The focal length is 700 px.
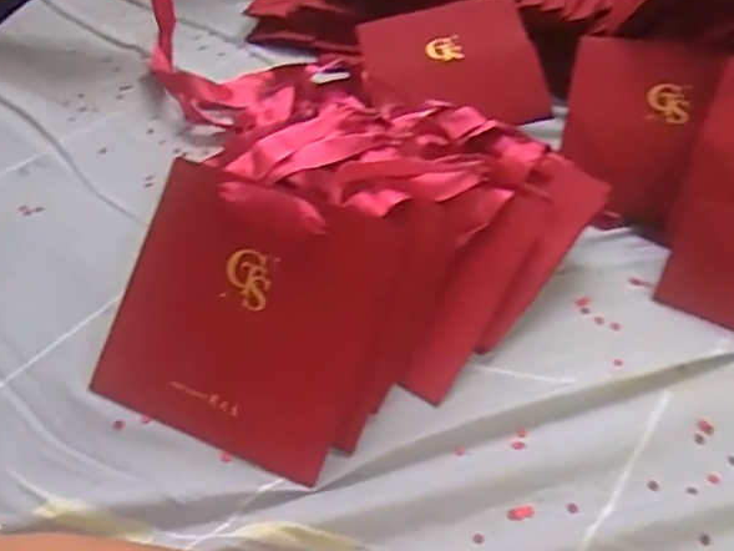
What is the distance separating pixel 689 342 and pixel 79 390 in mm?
359

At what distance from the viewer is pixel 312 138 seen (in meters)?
0.41

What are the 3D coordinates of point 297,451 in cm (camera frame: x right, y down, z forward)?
(-3.6, 8.9, 35.9)

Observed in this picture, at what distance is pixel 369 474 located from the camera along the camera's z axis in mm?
358

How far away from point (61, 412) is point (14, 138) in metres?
0.28

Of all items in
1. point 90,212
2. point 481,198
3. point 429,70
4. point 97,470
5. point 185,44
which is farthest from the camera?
point 185,44

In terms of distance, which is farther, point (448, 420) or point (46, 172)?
point (46, 172)

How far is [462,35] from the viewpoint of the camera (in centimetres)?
60.1

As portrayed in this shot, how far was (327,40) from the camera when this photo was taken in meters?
0.69

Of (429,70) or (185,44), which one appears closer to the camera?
(429,70)

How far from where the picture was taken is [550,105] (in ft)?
1.92

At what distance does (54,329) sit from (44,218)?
0.11 meters

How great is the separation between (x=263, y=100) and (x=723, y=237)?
370 millimetres

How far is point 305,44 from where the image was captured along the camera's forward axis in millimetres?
684

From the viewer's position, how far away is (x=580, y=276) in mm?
467

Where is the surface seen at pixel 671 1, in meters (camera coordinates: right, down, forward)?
(0.226, -0.204, 0.514)

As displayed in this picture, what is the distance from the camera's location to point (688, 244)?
457 mm

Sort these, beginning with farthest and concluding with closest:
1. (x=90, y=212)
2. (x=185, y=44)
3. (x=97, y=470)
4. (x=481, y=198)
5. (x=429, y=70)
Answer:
(x=185, y=44) → (x=429, y=70) → (x=90, y=212) → (x=481, y=198) → (x=97, y=470)

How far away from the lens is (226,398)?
36.8cm

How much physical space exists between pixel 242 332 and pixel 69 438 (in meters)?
0.11

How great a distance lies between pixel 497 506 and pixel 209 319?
0.17 m

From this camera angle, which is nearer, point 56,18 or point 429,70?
point 429,70

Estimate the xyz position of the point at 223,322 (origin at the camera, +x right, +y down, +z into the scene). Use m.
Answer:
(-0.076, 0.024, 0.371)
